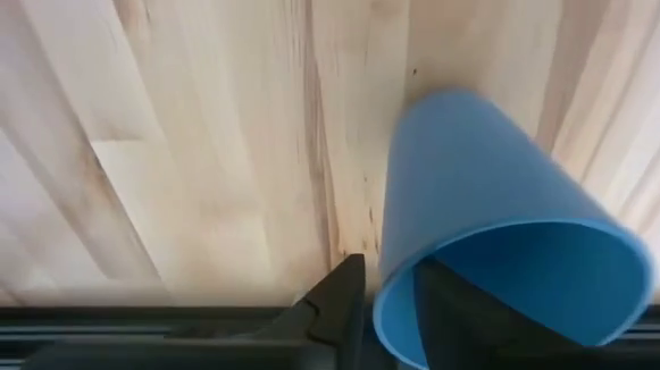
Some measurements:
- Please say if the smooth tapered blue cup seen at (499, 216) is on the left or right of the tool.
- Right.
